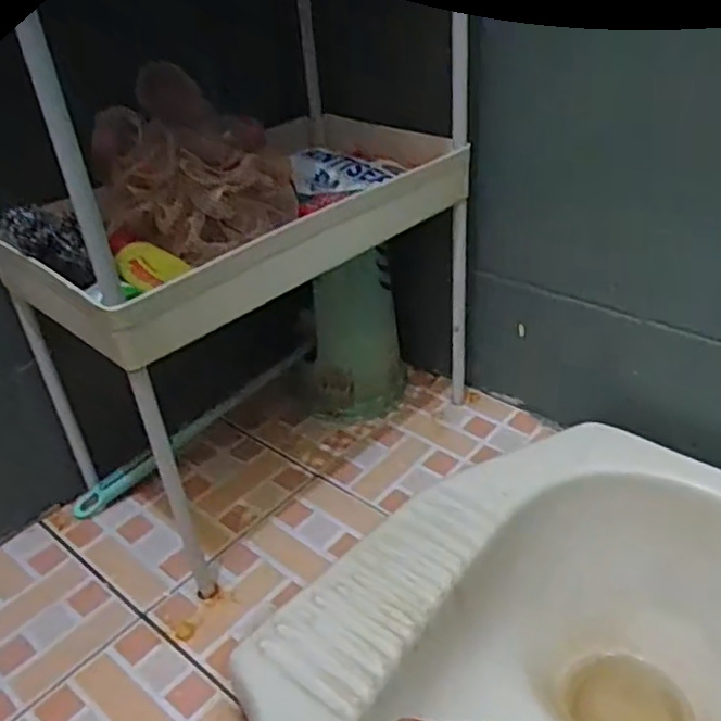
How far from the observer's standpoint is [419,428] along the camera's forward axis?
0.741m

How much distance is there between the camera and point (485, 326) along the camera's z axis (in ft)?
2.373

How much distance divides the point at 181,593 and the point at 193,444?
0.518 ft

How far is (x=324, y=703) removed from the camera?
1.495ft

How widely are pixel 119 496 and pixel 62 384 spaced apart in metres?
0.124

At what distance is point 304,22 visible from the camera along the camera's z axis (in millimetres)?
693

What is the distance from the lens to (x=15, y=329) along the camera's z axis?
602 mm

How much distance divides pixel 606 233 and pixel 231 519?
44.4 cm

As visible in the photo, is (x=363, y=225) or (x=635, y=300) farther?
(x=635, y=300)

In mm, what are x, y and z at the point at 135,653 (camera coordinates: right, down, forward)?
(-170, 221, 548)

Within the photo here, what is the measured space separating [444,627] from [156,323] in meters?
0.291

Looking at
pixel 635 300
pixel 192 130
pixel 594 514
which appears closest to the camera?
pixel 192 130

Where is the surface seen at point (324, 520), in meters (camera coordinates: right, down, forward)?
(-0.033, 0.144, 0.654)

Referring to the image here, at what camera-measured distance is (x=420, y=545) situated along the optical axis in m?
0.563

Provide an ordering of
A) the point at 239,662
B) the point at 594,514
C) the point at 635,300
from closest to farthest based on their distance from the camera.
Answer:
the point at 239,662
the point at 594,514
the point at 635,300

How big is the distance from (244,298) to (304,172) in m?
0.194

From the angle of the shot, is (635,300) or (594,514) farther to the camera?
(635,300)

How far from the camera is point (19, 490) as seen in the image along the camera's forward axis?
73.4 centimetres

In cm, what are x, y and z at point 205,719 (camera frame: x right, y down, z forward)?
(-10.8, 25.1, 50.7)

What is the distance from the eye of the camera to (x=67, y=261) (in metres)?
0.498

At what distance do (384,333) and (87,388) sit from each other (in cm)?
29.0

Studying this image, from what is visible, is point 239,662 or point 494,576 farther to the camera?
point 494,576

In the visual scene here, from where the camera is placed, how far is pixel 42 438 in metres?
0.733
